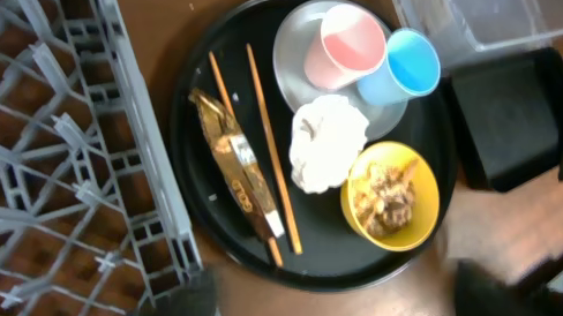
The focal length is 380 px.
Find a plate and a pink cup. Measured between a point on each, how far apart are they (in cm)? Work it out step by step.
Plate: pixel (343, 263), depth ≈ 42.7 cm
Pink cup: pixel (345, 54), depth ≈ 41.4 cm
Offset in the image plane ≈ 23.5 cm
Depth offset = 42.7 − 41.4 = 1.3 cm
Distance = √(offset in the image plane² + depth offset²) = √(23.5² + 1.3²) = 23.5 cm
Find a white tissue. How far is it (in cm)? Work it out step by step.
Location: (330, 123)
Opposite edges: (323, 190), (333, 95)
Apparent size = √((333 − 323)² + (190 − 95)²) = 96 px
Actual size ≈ 10.5 cm
Depth = focal length × actual size / apparent size = 380 × 10.5 / 96 = 41.6 cm
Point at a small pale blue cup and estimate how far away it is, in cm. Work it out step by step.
Location: (418, 61)
Opposite edges: (382, 104), (428, 40)
Apparent size = √((428 − 382)² + (104 − 40)²) = 79 px
Actual size ≈ 9.1 cm
Depth = focal length × actual size / apparent size = 380 × 9.1 / 79 = 43.8 cm
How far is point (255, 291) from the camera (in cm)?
38.4
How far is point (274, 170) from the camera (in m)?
0.414
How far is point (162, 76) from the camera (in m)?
0.389
